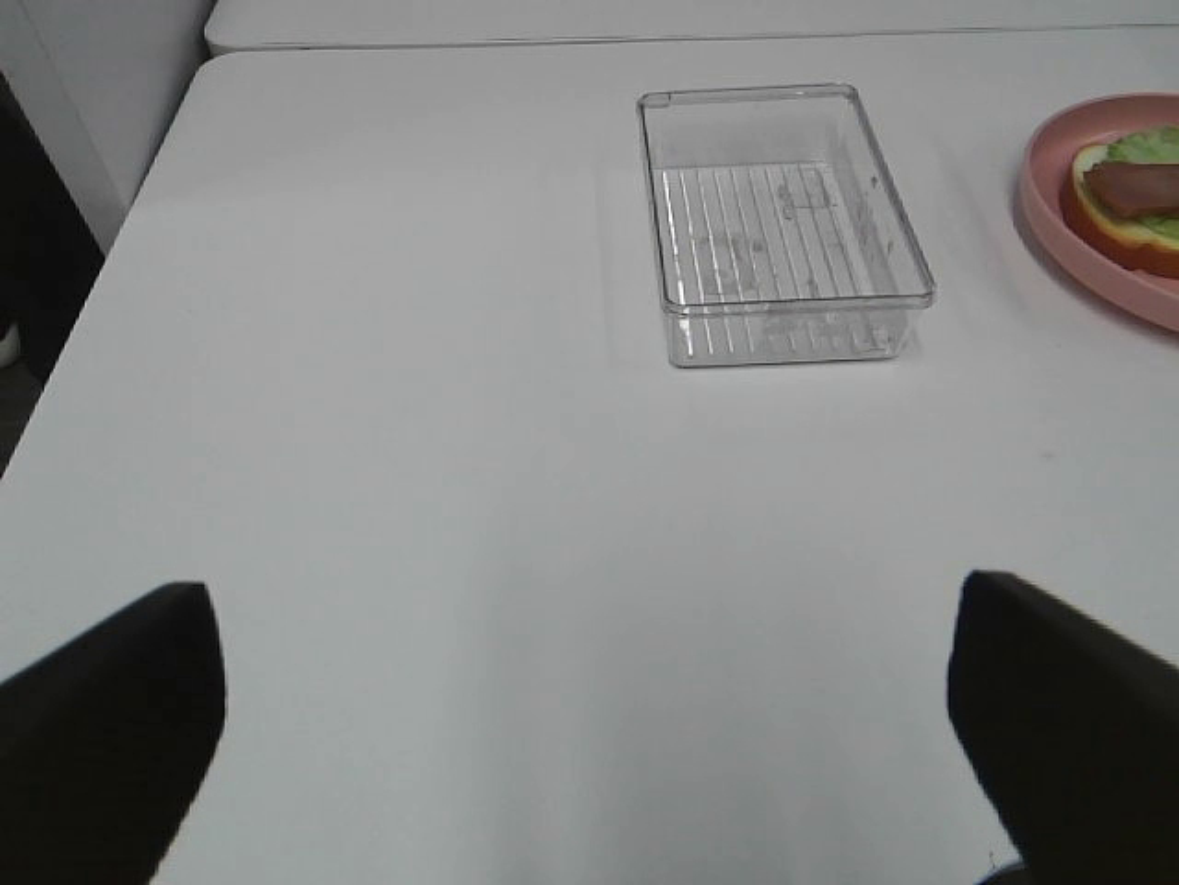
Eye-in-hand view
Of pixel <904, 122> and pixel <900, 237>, pixel <904, 122> is lower.
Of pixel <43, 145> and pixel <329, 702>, pixel <329, 702> is lower.
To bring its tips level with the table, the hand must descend 9.6 inches.
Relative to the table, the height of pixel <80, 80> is 2.9 inches.
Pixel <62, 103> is 2.8 inches above the table.
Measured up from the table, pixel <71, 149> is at 1.6 inches.
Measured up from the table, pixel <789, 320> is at 1.1 inches.
